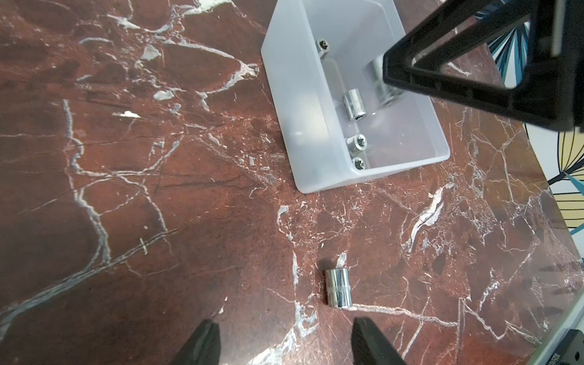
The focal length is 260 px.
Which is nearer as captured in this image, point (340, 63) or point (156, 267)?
point (156, 267)

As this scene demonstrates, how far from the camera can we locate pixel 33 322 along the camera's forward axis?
121mm

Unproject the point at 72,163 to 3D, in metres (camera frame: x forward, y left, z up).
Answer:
(0.145, 0.125, 0.010)

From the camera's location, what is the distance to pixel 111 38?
17.4cm

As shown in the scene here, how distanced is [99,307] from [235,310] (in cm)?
7.4

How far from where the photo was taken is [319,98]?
0.166 metres

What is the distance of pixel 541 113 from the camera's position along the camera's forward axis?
89 mm

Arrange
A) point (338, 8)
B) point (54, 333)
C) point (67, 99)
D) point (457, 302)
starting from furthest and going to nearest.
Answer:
point (457, 302), point (338, 8), point (67, 99), point (54, 333)

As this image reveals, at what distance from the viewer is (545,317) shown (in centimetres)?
35.4

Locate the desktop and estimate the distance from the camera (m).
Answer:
[255,268], 0.180 m

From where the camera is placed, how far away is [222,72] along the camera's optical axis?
0.690ft

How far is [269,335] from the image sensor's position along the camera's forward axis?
17.3 centimetres

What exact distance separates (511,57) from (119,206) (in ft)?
2.400

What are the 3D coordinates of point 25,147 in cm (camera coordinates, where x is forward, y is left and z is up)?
(13.6, 14.3, 1.8)

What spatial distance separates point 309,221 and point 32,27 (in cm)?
21.5

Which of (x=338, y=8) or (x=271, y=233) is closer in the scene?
(x=271, y=233)

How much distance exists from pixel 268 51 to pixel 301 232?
0.143 meters

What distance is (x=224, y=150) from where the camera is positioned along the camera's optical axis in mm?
192
